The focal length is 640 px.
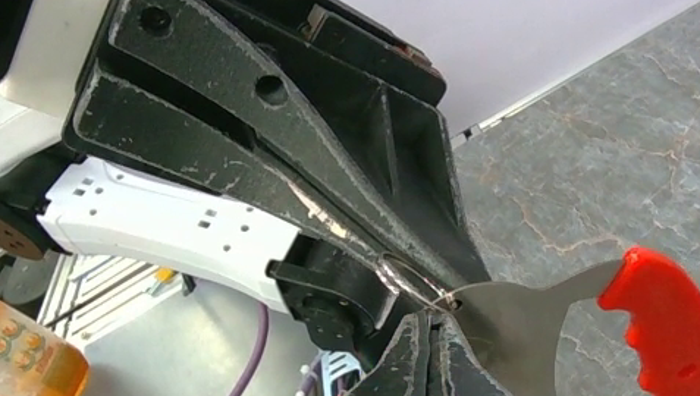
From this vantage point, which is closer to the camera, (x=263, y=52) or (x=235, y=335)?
(x=263, y=52)

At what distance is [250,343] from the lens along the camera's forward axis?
2.102 ft

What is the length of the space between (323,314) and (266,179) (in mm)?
241

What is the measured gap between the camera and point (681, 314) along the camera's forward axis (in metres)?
0.169

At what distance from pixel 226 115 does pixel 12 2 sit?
61 millimetres

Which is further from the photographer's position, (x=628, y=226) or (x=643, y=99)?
(x=643, y=99)

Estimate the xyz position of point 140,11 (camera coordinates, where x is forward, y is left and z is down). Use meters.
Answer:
(0.171, 0.051, -0.046)

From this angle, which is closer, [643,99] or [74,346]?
[643,99]

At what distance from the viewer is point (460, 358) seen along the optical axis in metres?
0.108

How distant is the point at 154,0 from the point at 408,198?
0.082 meters

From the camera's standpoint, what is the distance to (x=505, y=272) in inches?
20.19

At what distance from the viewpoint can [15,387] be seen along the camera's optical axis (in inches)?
27.61

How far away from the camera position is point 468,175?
0.626 metres

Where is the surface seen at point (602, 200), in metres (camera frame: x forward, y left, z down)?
(0.505, -0.210, 0.001)

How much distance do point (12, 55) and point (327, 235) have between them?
10.2 centimetres

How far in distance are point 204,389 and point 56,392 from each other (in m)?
0.204

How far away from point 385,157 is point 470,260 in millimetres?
40

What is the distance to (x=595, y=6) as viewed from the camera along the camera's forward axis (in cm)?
68.4

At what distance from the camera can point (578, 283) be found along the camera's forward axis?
15.9 centimetres

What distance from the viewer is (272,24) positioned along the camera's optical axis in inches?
7.57

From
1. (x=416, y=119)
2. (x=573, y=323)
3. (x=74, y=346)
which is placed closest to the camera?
(x=416, y=119)

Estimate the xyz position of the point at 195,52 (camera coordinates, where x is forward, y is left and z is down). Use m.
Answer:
(0.176, 0.039, -0.037)

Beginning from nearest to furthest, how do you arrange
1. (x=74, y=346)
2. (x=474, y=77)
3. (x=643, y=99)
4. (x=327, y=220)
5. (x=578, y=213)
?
(x=327, y=220), (x=578, y=213), (x=643, y=99), (x=474, y=77), (x=74, y=346)
